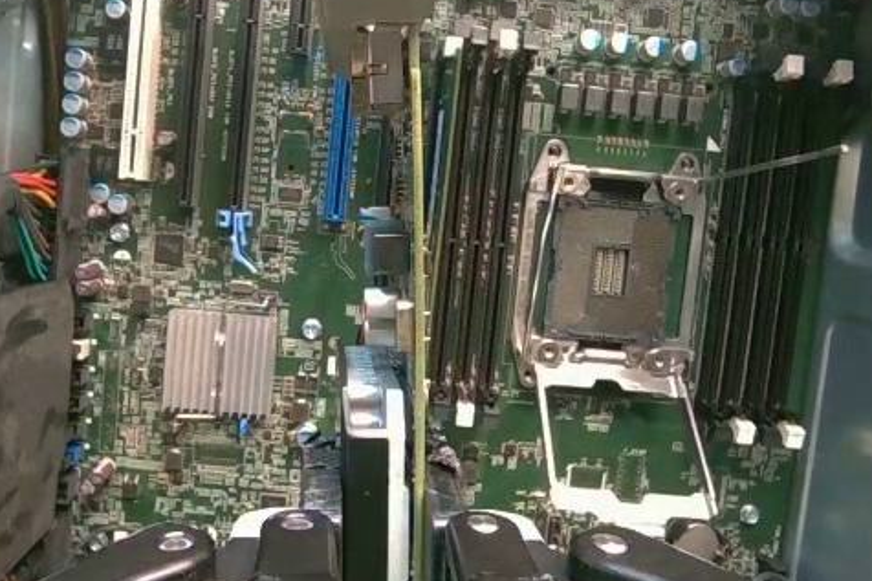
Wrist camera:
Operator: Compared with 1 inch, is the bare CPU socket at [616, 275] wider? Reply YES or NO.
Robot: YES
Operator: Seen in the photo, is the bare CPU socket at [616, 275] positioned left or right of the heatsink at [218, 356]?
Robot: right
